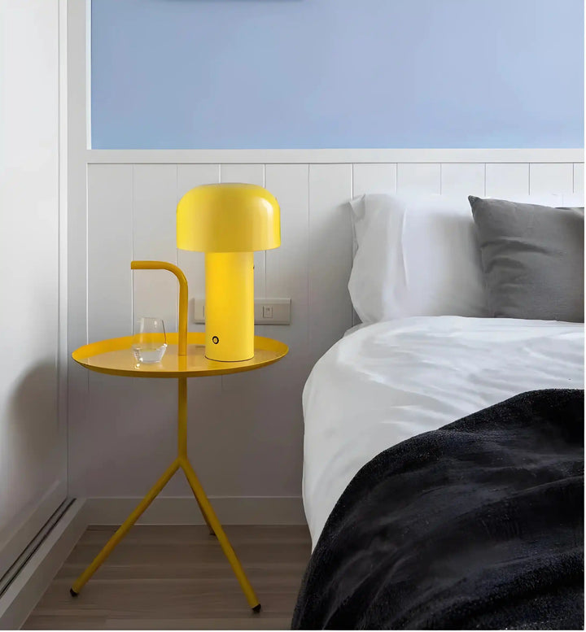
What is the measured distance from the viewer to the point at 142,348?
1445 millimetres

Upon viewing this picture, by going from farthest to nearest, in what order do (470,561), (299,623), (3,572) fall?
(3,572)
(299,623)
(470,561)

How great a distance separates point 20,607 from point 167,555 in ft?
1.40

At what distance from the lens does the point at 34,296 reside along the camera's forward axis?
62.5 inches

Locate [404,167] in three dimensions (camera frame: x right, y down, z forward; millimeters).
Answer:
(357, -476, 1844)

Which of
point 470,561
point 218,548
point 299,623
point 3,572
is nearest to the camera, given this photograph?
point 470,561

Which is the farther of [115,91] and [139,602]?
[115,91]

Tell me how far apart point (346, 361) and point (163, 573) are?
85 cm

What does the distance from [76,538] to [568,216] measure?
169cm

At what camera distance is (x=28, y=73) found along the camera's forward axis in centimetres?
153

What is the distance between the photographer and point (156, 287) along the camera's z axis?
185 centimetres

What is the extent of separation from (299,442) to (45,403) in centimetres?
79

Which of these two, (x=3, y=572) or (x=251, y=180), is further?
(x=251, y=180)

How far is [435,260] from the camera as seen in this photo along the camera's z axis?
1615mm

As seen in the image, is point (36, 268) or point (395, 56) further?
point (395, 56)

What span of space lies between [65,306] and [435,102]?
1373mm

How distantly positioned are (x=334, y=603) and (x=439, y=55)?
1831mm

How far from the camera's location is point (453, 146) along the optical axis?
1.91m

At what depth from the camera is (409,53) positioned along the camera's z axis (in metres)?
1.88

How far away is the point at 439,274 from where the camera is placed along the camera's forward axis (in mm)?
1603

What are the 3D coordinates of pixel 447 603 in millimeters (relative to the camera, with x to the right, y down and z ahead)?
(100, 186, 371)

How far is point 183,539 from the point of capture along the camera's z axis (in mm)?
1758

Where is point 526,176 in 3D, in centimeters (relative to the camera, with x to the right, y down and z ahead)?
(75, -45, 185)
